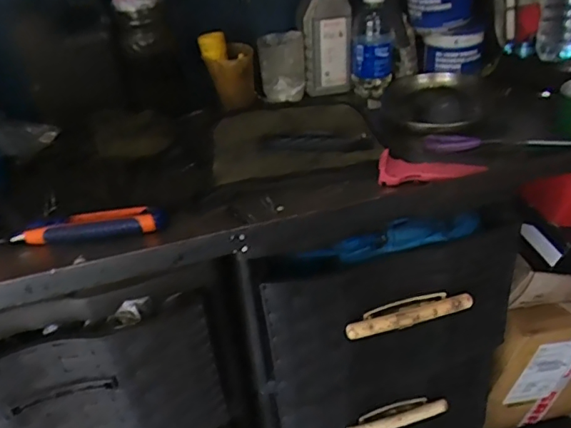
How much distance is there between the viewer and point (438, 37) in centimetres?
79.2

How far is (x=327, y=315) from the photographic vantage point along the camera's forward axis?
535 mm

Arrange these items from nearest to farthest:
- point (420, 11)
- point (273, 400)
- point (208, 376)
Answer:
point (208, 376)
point (273, 400)
point (420, 11)

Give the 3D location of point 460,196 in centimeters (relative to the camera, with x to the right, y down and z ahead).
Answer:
(19.0, -1.9, 55.3)

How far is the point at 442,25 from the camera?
75.5cm

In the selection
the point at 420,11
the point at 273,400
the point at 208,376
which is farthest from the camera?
the point at 420,11

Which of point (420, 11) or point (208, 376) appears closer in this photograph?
point (208, 376)

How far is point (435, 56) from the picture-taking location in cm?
83.3

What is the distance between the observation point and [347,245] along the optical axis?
1.764 ft

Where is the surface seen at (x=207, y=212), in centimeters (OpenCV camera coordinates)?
(-8.1, -0.2, 53.7)

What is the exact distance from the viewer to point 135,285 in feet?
1.610

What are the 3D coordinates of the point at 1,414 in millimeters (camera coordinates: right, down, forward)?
(-269, 190, 502)

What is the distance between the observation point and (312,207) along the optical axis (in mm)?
521

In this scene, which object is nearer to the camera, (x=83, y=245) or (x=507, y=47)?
(x=83, y=245)

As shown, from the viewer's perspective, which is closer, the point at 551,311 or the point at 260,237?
the point at 260,237

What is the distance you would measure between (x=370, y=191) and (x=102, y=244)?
28.3 centimetres

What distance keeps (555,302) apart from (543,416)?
0.274 meters

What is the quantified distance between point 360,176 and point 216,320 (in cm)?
22.2

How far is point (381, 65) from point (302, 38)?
0.130 metres

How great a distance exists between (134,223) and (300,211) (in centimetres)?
16.6

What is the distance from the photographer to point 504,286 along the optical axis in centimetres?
61.4

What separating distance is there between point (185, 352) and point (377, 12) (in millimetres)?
548

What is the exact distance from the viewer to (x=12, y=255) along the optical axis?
1.750ft
